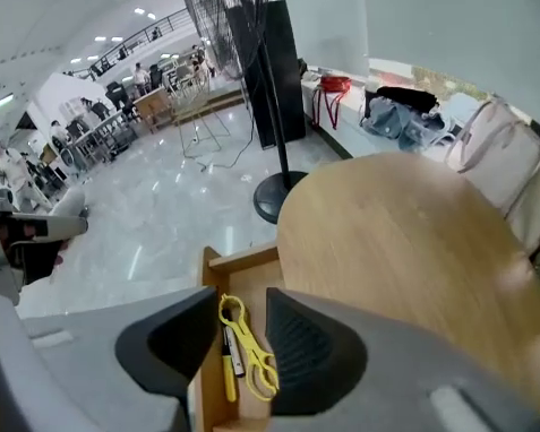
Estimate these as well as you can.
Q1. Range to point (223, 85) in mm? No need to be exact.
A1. about 2683 mm

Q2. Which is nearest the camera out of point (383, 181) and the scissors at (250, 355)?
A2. the scissors at (250, 355)

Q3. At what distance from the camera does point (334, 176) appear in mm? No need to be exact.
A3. about 380 mm

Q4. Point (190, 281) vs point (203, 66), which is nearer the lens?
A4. point (190, 281)

